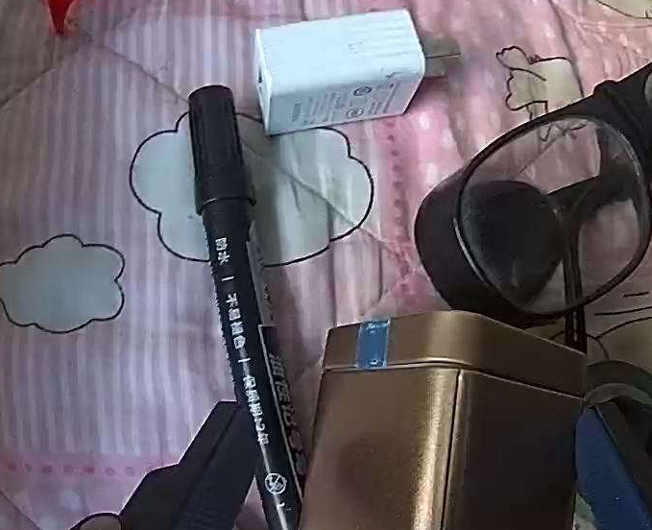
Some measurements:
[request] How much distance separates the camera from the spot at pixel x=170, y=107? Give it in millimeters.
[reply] 165 millimeters
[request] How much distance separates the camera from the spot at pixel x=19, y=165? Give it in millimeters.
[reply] 156 millimeters
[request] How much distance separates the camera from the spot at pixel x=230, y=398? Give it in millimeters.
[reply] 149 millimeters
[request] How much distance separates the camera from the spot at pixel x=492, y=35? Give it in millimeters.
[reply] 186 millimeters
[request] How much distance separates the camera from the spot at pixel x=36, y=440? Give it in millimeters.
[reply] 139 millimeters
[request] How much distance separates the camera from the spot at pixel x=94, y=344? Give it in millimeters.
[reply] 148 millimeters
